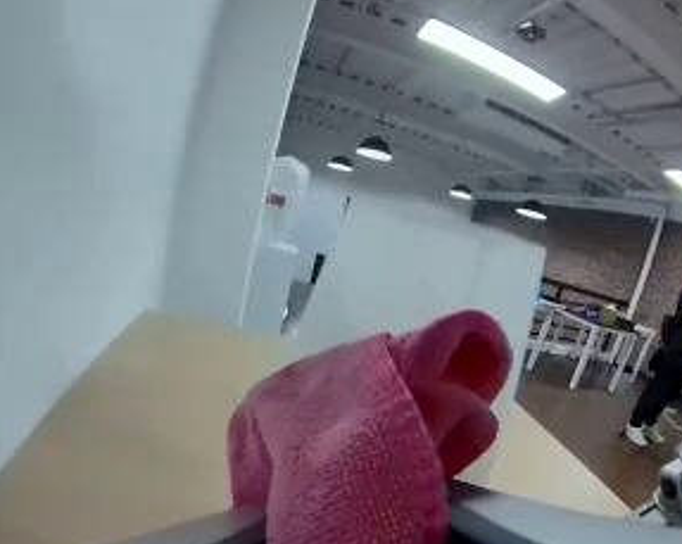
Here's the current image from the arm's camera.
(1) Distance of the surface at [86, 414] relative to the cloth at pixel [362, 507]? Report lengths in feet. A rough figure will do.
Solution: 2 feet
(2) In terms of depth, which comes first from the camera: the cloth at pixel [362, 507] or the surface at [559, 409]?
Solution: the cloth at pixel [362, 507]
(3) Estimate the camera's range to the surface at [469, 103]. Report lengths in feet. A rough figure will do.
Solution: 15 feet
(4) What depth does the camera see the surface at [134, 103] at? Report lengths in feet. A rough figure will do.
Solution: 2 feet
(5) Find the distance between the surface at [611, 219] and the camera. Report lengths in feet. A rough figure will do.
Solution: 16 feet
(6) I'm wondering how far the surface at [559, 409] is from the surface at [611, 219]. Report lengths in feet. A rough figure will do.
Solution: 13 feet
